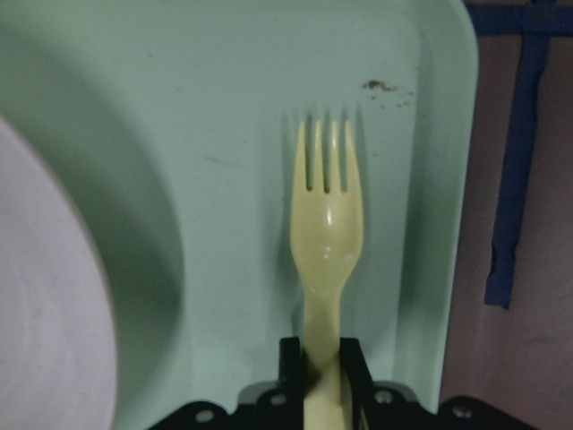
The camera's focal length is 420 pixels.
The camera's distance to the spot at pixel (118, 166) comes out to 5.6 inches.
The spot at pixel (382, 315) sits 6.3 inches from the camera.
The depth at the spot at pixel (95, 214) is 5.8 inches.
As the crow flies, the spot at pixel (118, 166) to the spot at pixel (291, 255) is 2.7 inches.
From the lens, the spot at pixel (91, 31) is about 5.3 inches away.
